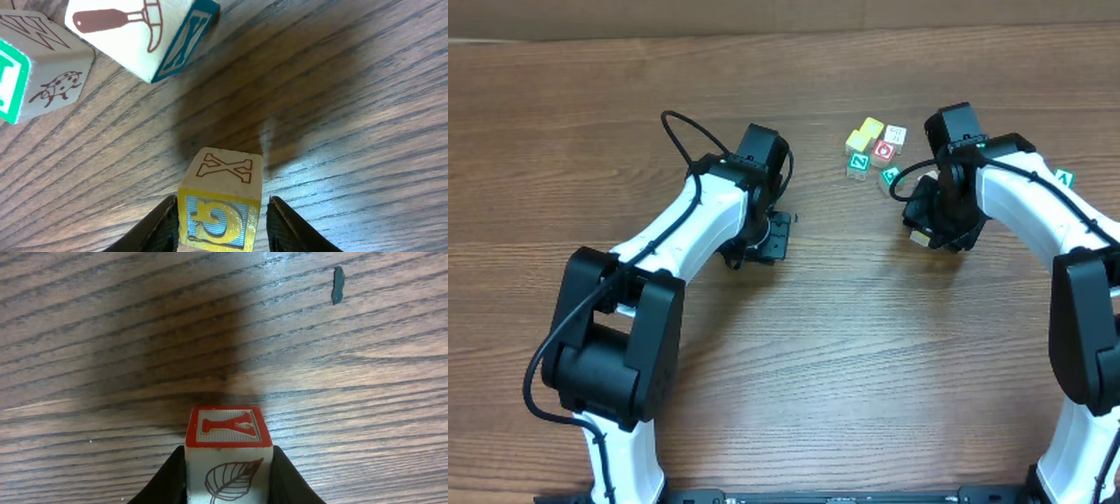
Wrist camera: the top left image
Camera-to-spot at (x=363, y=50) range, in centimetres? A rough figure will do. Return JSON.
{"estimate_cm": 8}
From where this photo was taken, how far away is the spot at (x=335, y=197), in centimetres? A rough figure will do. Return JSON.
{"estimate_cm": 10}
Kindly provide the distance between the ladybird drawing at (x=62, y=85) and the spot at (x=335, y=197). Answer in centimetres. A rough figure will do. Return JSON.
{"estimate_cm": 13}
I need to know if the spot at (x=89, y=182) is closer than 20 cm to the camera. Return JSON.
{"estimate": true}
